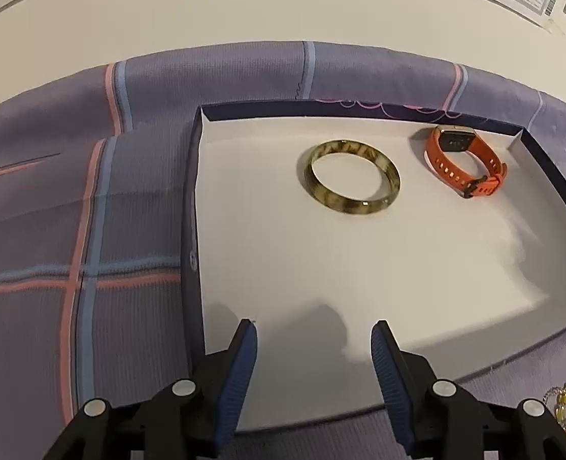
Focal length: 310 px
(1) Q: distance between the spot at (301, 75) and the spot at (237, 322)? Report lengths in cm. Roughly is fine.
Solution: 21 cm
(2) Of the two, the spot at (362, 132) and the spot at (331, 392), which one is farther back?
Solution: the spot at (362, 132)
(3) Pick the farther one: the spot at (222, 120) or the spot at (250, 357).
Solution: the spot at (222, 120)
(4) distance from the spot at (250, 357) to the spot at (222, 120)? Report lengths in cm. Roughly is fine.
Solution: 15 cm
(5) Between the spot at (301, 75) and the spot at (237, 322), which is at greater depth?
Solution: the spot at (301, 75)
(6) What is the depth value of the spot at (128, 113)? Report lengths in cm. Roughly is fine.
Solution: 24 cm
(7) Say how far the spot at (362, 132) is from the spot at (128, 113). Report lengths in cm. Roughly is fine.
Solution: 20 cm
